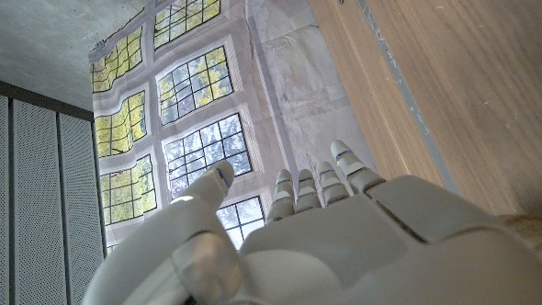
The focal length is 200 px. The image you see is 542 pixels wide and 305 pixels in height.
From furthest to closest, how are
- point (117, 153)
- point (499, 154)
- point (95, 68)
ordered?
point (95, 68), point (117, 153), point (499, 154)

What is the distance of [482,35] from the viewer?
14.6 cm

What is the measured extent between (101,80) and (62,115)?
74.7 cm

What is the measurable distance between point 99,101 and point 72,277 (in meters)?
0.916

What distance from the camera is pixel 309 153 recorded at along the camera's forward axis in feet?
1.759

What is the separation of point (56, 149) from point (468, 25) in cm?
177.2

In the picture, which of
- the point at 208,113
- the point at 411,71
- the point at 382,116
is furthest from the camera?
the point at 208,113

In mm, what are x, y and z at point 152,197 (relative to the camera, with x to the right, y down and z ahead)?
(-376, 134, 657)

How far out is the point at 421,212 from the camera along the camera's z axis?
0.201 feet

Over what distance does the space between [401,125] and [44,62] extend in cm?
163.1

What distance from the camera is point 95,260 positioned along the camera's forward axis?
1.197 metres

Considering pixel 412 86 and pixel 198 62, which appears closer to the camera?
pixel 412 86

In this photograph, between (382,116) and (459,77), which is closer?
(459,77)

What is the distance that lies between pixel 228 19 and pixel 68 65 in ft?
3.496

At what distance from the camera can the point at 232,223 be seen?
0.547 meters

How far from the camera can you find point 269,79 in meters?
0.606

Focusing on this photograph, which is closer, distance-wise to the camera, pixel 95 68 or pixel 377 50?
pixel 377 50

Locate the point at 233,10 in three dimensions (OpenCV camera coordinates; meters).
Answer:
(-0.121, -0.428, 0.686)

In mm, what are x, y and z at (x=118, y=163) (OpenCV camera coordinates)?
(-556, 36, 755)

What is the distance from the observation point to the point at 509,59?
0.440 ft

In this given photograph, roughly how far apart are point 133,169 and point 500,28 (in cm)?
88.2

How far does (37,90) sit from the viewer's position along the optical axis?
1.237m

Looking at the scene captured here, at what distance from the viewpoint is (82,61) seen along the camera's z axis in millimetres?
1142
